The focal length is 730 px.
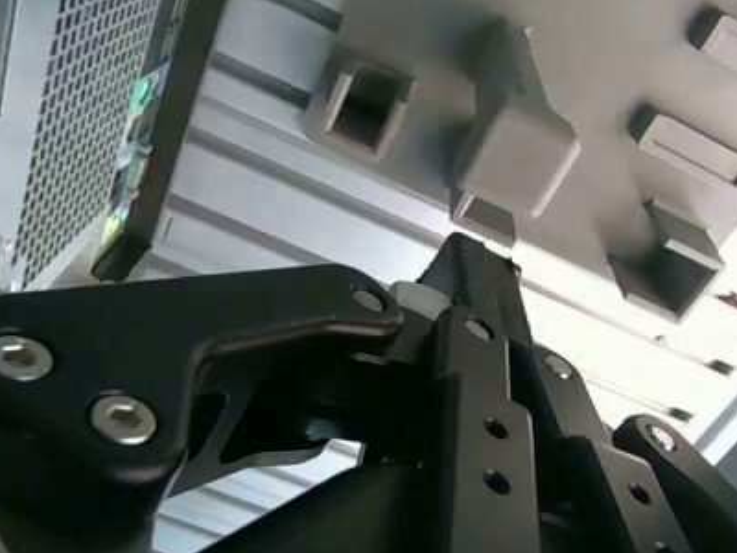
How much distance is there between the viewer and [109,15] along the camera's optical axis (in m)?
0.243

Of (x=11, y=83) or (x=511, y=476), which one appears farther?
(x=11, y=83)

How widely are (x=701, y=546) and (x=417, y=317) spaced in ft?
0.196

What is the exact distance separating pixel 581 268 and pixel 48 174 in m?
0.253

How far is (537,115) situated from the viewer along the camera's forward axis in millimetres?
205

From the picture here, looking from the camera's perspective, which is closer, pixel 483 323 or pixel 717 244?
pixel 483 323

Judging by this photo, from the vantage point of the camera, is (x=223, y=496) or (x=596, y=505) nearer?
(x=596, y=505)

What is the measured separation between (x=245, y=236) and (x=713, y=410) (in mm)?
289

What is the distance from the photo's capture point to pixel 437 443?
91 mm

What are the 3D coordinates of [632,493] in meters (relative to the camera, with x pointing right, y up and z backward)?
(0.036, -0.029, -0.095)

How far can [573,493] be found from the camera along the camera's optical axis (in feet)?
0.321

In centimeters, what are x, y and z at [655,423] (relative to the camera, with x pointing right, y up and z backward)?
(4.9, -2.5, -12.0)

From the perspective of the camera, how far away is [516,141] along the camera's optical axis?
206mm

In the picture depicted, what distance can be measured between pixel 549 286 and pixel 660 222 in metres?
0.074

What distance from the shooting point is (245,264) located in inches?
15.85

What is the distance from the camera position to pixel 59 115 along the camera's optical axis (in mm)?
236

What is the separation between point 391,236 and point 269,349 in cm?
28.8

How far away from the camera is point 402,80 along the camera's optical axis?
1.084 ft

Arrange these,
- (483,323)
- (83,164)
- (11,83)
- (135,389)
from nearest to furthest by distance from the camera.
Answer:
(135,389), (483,323), (11,83), (83,164)

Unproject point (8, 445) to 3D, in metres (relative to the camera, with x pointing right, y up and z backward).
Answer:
(-0.034, -0.016, -0.070)

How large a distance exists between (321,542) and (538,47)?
0.293 meters

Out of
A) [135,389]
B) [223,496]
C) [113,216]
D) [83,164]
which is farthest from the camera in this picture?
[223,496]

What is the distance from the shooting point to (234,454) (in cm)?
10.8
